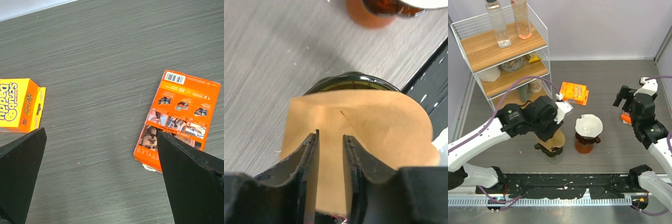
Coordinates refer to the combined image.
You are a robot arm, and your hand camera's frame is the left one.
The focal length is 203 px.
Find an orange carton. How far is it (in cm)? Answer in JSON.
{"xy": [181, 117], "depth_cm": 34.4}
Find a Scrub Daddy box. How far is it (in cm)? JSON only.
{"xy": [0, 105], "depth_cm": 39.2}
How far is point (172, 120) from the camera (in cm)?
34.5
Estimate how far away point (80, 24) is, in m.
0.49
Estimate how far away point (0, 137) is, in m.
0.41
